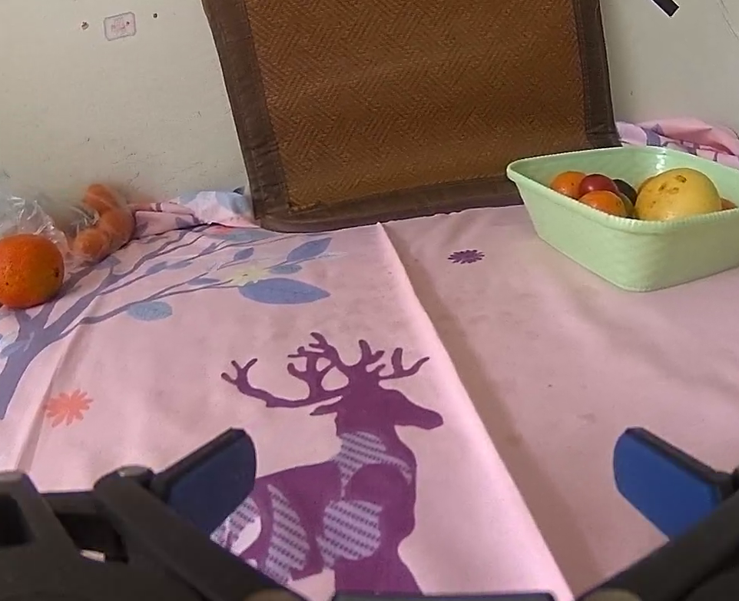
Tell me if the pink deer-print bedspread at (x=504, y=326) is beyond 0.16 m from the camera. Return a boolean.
true

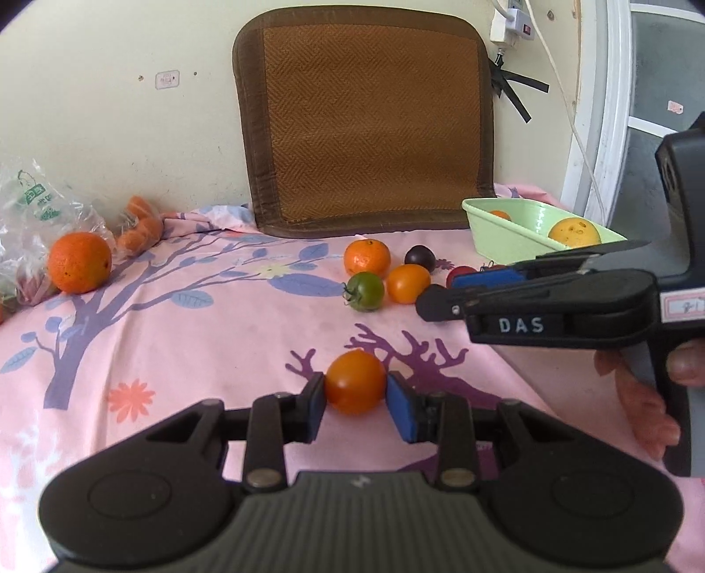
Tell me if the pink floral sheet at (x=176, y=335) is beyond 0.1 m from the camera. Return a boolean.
true

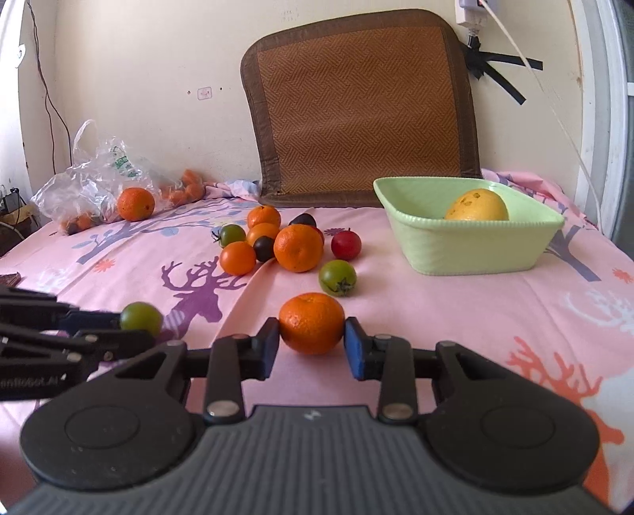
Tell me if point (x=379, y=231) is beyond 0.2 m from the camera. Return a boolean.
true

